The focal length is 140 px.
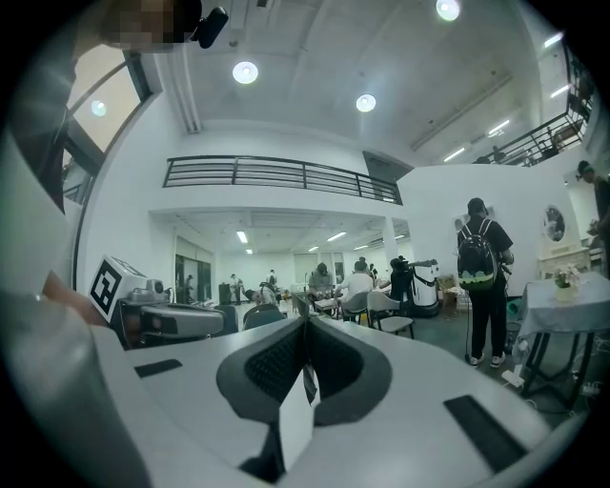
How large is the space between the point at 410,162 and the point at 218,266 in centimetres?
982.1

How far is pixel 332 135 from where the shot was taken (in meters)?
3.910

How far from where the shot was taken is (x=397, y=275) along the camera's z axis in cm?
225.1

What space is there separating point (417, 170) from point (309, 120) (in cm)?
360.1

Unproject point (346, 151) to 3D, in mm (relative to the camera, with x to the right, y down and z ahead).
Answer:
(1304, -3149, 4235)

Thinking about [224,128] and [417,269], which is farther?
[224,128]

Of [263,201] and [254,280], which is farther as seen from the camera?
[254,280]

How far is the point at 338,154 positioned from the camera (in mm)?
4063

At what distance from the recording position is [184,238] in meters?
3.689

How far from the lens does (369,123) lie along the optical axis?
4.181 m

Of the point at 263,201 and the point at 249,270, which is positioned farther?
the point at 249,270

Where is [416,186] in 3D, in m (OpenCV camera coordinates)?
(3.277, -1.762, 3.529)

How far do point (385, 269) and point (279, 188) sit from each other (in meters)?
7.964

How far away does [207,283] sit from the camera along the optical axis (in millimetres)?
5408

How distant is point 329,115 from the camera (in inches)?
139.72

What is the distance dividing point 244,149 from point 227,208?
1852mm

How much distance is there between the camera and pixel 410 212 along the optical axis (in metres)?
3.850
